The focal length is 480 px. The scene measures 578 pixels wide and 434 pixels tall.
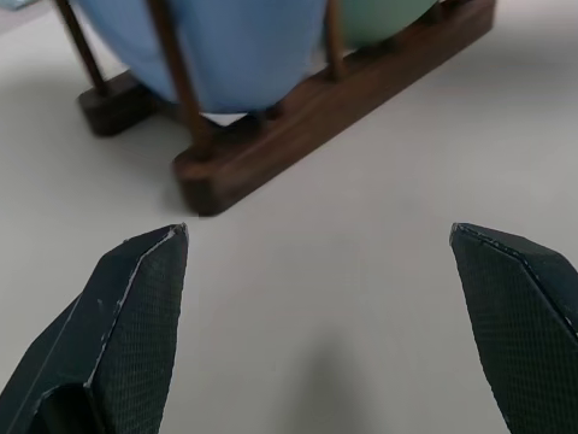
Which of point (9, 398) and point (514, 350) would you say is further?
point (514, 350)

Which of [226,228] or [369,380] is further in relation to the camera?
[226,228]

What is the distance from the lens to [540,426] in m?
0.072

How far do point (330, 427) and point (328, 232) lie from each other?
70mm

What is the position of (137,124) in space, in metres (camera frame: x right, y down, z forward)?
(-0.080, -0.049, 0.248)

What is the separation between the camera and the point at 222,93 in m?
0.174

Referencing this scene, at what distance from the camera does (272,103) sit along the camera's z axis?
190 mm

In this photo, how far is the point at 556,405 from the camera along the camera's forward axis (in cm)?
6.8

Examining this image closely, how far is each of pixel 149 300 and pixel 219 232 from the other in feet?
0.335

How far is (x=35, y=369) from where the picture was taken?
6.1 centimetres

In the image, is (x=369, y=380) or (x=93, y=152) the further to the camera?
(x=93, y=152)

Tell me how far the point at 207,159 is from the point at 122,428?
13.2cm

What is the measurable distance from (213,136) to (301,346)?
3.85 inches

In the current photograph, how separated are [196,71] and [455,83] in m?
0.131

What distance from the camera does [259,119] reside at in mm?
201

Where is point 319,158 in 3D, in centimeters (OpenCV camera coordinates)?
(1.3, -2.5, 20.4)

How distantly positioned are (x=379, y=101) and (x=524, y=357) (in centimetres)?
16.8

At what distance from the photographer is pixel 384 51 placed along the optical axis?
0.751ft

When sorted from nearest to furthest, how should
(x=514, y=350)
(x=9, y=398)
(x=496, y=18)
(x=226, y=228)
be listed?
1. (x=9, y=398)
2. (x=514, y=350)
3. (x=226, y=228)
4. (x=496, y=18)

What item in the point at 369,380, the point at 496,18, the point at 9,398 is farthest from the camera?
the point at 496,18

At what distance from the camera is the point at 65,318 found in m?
0.067

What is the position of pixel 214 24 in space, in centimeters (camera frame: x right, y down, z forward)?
(-2.4, -6.2, 14.9)

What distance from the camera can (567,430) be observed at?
6.6 centimetres
